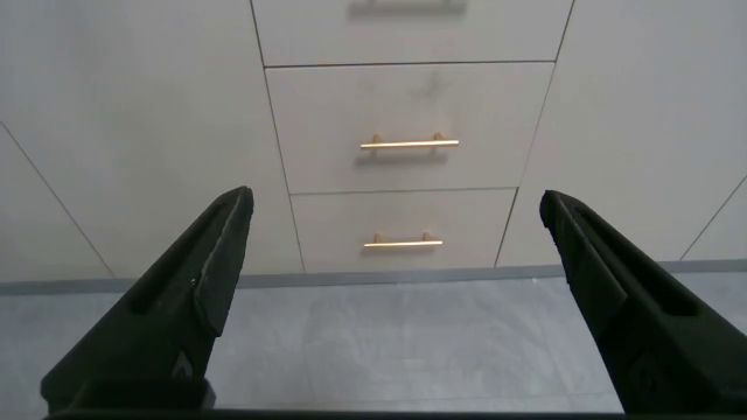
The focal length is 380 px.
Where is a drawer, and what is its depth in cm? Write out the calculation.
Position in the image: (462, 216)
Endpoints: (299, 234), (503, 227)
Apparent span = √((503 − 299)² + (234 − 227)²) = 204 px
True span ≈ 41.5 cm
Distance = focal length × true span ÷ apparent span = 380 × 41.5 ÷ 204 = 77.3 cm
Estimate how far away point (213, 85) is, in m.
0.559
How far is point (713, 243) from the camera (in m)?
0.852
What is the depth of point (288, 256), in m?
0.816
